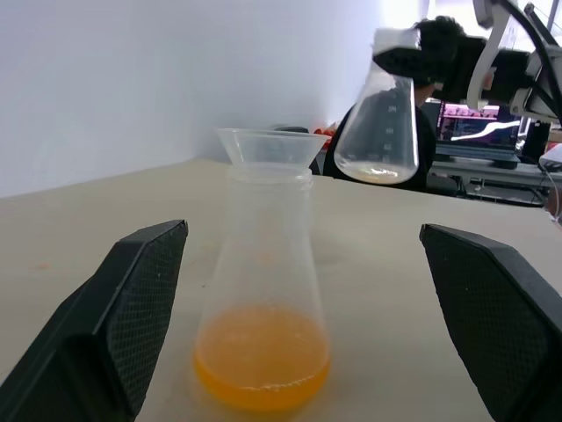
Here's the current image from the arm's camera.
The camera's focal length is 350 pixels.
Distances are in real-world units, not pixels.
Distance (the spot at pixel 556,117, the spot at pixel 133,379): 33.2 centimetres
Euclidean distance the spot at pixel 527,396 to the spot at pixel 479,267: 2.4 centimetres
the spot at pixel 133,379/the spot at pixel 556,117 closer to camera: the spot at pixel 133,379
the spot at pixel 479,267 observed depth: 7.3 centimetres
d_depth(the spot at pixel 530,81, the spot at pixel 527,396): 21.3 centimetres
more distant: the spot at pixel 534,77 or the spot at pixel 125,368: the spot at pixel 534,77
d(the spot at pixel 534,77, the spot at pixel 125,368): 34.0 centimetres
